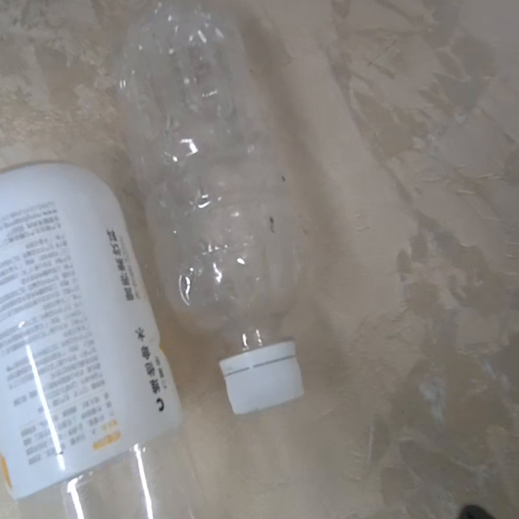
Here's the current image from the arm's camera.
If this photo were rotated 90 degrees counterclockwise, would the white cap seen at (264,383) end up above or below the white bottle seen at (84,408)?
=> above
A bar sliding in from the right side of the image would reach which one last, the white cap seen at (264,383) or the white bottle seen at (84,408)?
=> the white bottle
